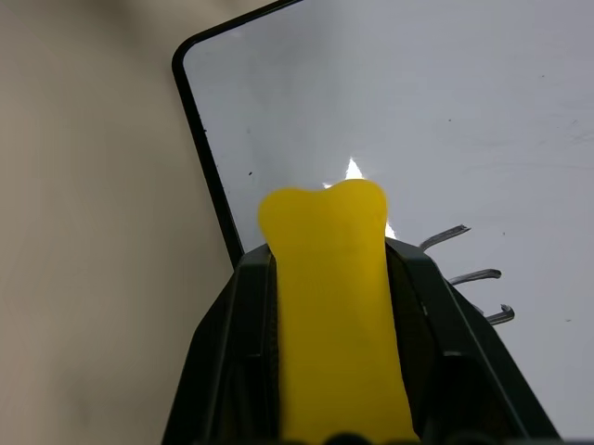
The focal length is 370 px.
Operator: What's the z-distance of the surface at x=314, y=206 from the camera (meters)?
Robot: 0.089 m
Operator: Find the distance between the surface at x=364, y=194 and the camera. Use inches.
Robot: 3.6 in
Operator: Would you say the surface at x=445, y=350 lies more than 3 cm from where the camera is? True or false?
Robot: True
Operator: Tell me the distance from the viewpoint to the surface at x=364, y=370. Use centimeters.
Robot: 7.4 cm
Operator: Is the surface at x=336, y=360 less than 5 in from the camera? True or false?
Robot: True
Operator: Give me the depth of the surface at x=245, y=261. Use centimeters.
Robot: 8.6 cm
